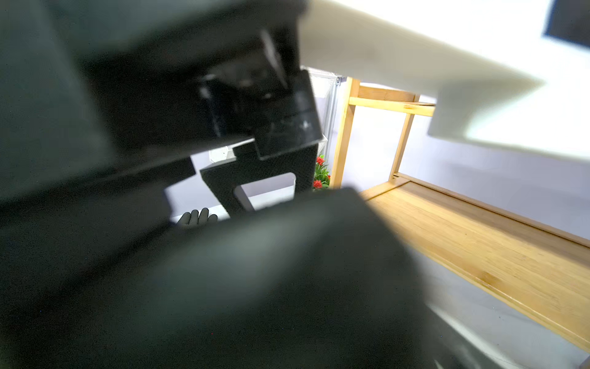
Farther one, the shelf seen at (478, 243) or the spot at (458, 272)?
the shelf seen at (478, 243)
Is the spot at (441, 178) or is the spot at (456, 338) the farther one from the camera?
I'd go with the spot at (441, 178).
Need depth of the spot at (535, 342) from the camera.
Looks like 0.339 m.
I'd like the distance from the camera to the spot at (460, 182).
Estimated at 0.541 m.
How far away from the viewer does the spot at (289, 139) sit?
0.059 m.
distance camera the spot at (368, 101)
Approximately 0.259 m.
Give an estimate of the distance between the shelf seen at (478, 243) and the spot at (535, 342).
Roughly 0.244 m in a straight line.
